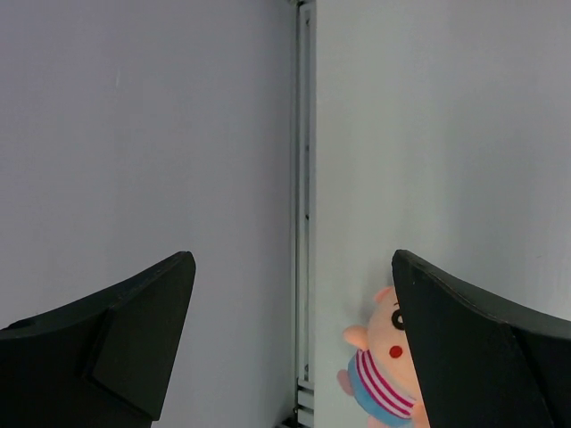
* **pixel 193,201 distance to camera:** 17 inches
* **sensor-to-pixel 450,53 distance:** 16 inches
* **depth of pixel 67,292:** 13 inches
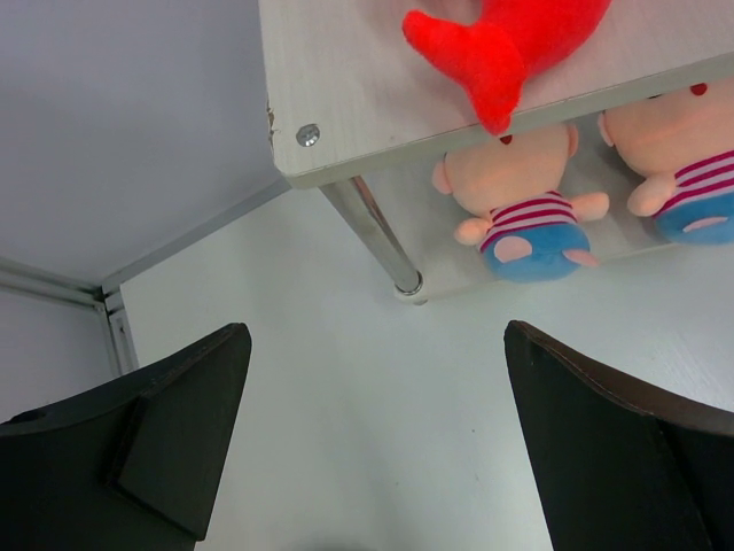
* **pixel 617,294 distance to camera:** 19 inches
* **sensor-to-pixel 88,328 distance:** 26 inches
* **depth of pixel 475,67:** 6 inches
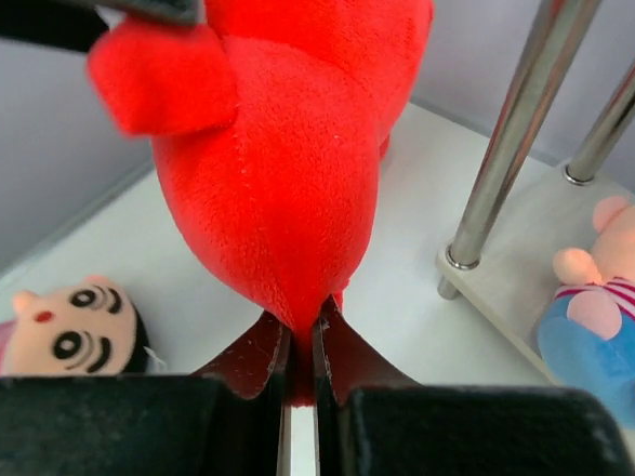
* **pixel 420,238 distance to camera:** 18 inches
* **sensor-to-pixel 312,24 distance:** 4 inches
* **depth of pixel 177,42:** 4 inches
